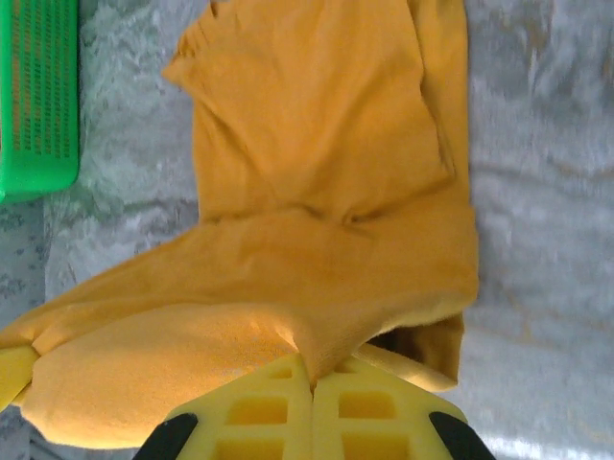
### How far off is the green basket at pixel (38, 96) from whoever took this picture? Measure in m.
Around 0.486 meters.

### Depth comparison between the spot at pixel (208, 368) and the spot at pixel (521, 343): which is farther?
The spot at pixel (521, 343).

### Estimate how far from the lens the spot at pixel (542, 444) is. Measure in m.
Around 0.187 meters.

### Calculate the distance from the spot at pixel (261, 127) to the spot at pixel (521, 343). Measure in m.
Around 0.231 meters.

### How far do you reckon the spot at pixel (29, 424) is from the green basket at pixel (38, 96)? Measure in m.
Around 0.544 meters.

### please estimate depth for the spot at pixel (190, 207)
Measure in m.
Around 0.372 meters.

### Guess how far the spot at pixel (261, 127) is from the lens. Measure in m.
Around 0.300 meters.

